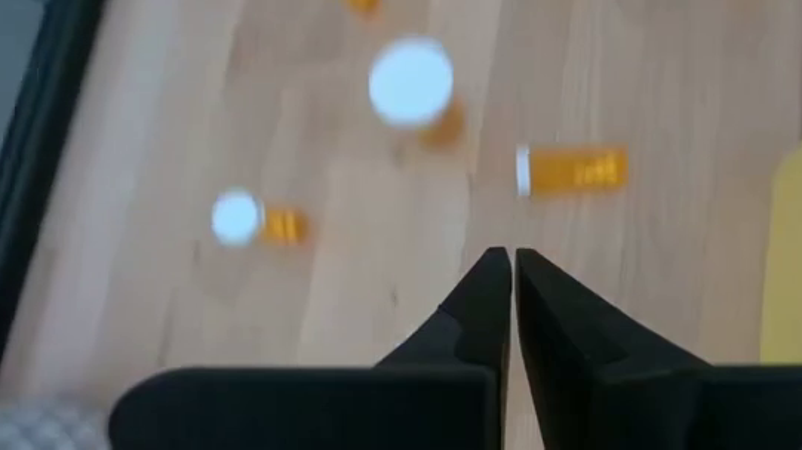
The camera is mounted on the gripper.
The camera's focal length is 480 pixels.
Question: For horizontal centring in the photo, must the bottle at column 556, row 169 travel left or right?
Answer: left

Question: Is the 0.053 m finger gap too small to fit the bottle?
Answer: nope

